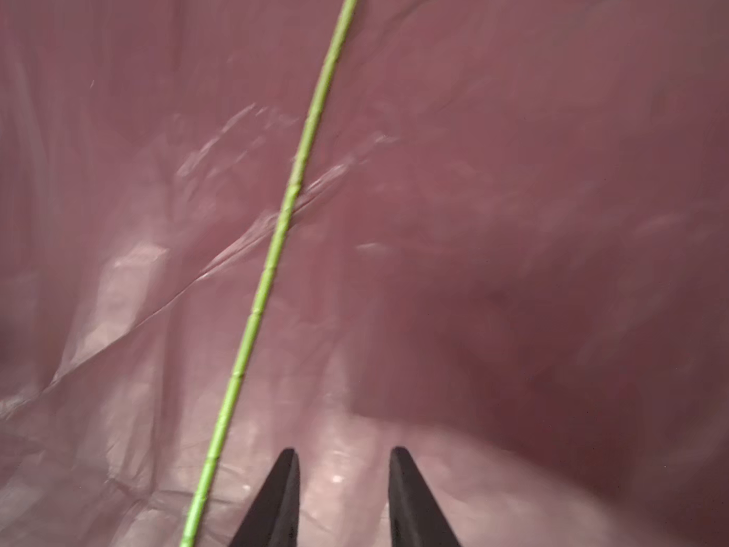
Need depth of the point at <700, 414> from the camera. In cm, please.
~14.4 cm
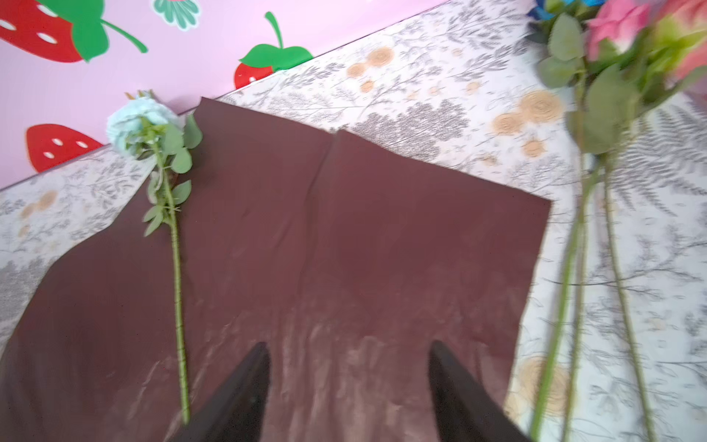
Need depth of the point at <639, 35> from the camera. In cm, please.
~24.5 cm
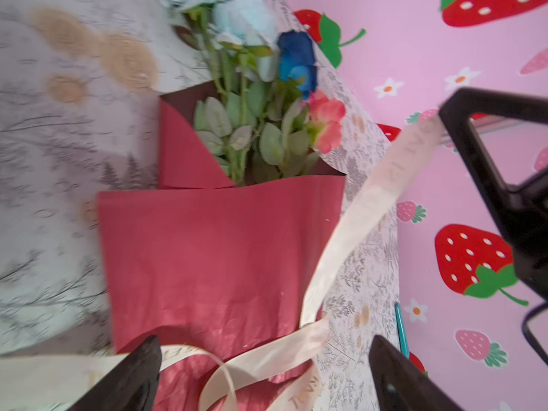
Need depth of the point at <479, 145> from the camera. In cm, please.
~13.0 cm
